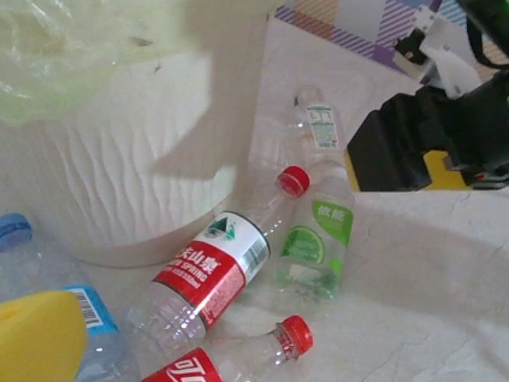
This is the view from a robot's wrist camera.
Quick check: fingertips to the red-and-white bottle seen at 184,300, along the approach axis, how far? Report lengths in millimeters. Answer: Approximately 205 mm.
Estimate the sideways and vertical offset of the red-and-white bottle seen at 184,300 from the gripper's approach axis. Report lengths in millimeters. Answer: The gripper should go 102 mm to the left and 202 mm down.
